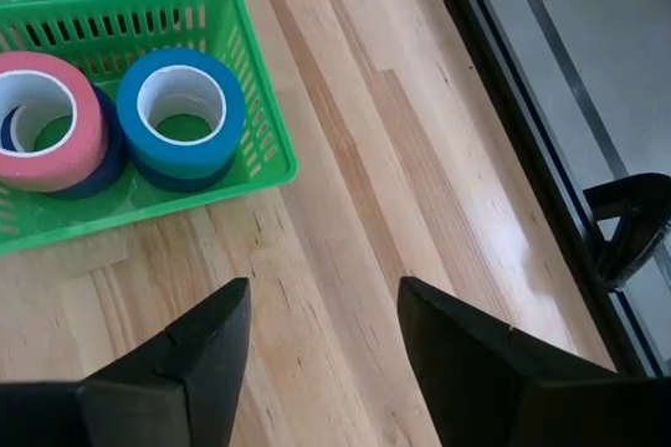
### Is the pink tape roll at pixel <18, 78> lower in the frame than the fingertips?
No.

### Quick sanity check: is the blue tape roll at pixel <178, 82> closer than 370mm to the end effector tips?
yes

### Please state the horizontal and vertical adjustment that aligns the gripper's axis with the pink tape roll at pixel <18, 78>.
Move the gripper 0.135m to the left and 0.054m up.

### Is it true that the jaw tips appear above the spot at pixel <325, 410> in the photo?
Yes.

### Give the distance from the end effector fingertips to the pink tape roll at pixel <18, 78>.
That's about 0.174m.

